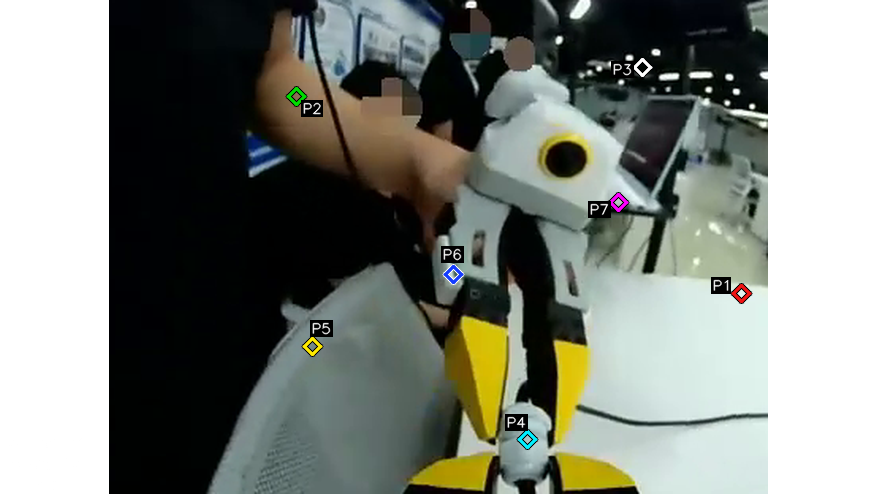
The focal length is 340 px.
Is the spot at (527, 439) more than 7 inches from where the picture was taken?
No.
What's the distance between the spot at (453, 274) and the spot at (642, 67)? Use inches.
240.6 inches.
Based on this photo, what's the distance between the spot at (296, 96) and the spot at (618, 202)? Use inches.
22.5 inches.
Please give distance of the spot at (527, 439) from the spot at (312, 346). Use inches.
8.2 inches.
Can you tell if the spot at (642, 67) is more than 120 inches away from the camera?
Yes.
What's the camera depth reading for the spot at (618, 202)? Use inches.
22.9 inches.
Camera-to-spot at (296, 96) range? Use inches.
11.5 inches.
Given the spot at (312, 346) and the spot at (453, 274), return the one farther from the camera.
The spot at (312, 346).
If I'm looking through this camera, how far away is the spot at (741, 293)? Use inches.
20.1 inches.
